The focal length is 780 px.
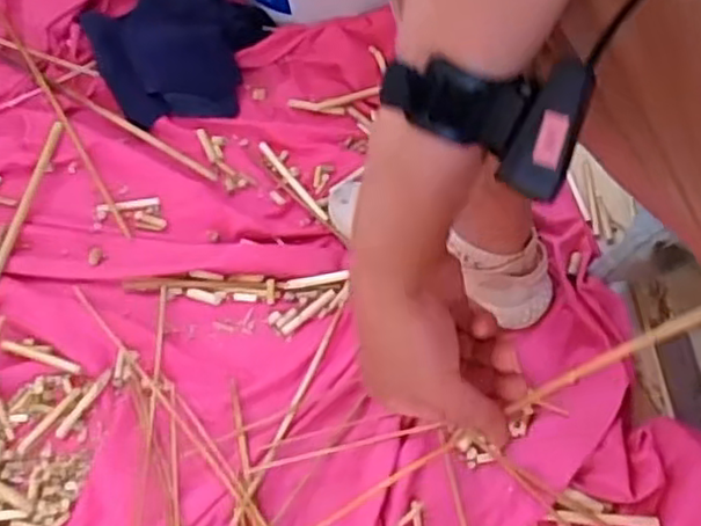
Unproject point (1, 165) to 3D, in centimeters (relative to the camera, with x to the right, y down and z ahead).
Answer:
(-37.3, -11.2, 87.9)

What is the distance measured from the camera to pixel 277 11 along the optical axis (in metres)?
0.927

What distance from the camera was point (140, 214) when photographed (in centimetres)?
84.7

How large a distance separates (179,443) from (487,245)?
31.9cm

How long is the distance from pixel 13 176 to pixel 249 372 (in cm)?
36.1

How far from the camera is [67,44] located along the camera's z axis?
3.109 ft

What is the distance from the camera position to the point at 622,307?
0.738 metres

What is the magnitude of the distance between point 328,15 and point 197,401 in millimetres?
468

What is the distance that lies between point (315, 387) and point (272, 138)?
0.957ft

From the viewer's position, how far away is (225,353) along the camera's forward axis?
76.9 cm

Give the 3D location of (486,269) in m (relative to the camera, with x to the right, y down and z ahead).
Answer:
(0.125, 0.003, 0.706)

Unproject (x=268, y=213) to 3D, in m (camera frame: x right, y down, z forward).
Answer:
(-0.083, -0.056, 0.828)

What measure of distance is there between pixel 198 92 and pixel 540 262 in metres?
0.440

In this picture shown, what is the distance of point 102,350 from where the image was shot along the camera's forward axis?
0.780 metres

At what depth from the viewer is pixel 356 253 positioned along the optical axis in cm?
38.1

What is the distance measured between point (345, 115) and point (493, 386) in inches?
20.01

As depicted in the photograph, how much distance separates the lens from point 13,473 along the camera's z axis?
74.0 centimetres

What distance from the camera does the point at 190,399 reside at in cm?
74.9
